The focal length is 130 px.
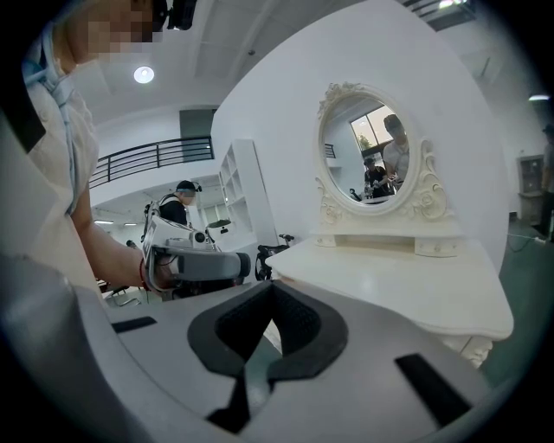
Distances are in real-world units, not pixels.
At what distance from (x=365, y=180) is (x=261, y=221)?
1.07 m

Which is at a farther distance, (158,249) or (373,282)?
(373,282)

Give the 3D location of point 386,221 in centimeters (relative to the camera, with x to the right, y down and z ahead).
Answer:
(51.8, 1.9, 50.8)

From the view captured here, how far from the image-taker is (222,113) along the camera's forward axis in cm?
217.7

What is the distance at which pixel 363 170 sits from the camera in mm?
578

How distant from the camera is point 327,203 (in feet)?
2.56

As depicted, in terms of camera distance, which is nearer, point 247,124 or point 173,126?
point 247,124

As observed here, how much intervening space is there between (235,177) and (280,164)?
68.5 cm

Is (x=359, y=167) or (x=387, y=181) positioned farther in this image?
(x=359, y=167)

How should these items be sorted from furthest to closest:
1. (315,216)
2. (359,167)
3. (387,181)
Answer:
(315,216) → (359,167) → (387,181)

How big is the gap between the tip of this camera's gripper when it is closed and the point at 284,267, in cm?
56.2

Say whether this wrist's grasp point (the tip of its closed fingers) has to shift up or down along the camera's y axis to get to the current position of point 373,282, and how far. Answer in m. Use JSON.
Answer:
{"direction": "down", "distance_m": 0.150}

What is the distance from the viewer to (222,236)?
2.71 meters

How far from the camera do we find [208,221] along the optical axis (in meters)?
3.76

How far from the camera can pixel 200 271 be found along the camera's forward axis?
0.391ft

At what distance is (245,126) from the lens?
148.6 centimetres

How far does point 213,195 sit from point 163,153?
1967mm

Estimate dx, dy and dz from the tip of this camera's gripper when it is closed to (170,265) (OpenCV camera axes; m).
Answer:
(-0.118, 0.003, 0.020)

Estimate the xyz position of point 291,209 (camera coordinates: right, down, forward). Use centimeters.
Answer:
(13.4, -7.1, 114.4)

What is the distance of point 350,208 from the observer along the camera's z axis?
2.147 feet

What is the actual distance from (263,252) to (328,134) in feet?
3.31

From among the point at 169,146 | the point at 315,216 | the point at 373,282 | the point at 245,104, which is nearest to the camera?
the point at 373,282

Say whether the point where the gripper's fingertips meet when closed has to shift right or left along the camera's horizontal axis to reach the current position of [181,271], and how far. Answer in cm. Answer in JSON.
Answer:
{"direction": "left", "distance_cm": 9.9}

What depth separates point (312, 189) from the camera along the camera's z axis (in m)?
0.89

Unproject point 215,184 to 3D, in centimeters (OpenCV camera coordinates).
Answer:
(-188.3, -103.9, 383.0)

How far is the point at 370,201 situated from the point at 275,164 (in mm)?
870

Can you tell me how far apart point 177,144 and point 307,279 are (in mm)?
4530
